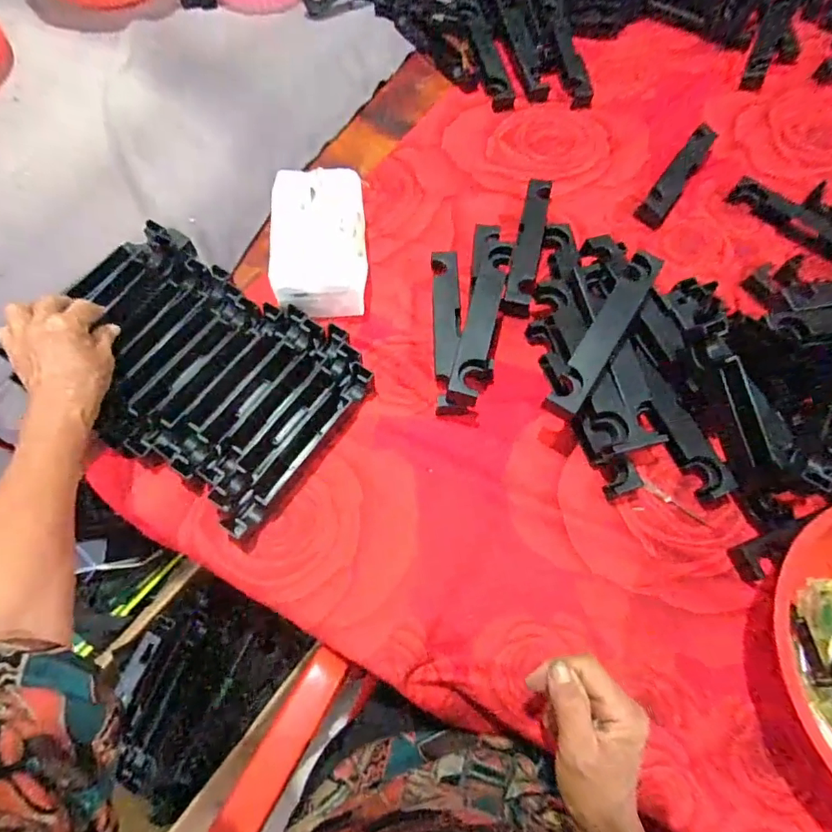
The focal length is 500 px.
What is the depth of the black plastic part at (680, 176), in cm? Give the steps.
Edge pixels: (711, 129), (643, 223)
Actual size ≈ 14.8 cm
Size in the image = √((711 − 643)² + (223 − 129)²) = 116 px
Depth = focal length × actual size / size in the image = 500 × 14.8 / 116 = 63.8 cm
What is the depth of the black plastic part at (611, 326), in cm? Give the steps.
Edge pixels: (652, 258), (559, 412)
Actual size ≈ 16.8 cm
Size in the image = √((652 − 559)² + (412 − 258)²) = 180 px
Depth = focal length × actual size / size in the image = 500 × 16.8 / 180 = 46.7 cm
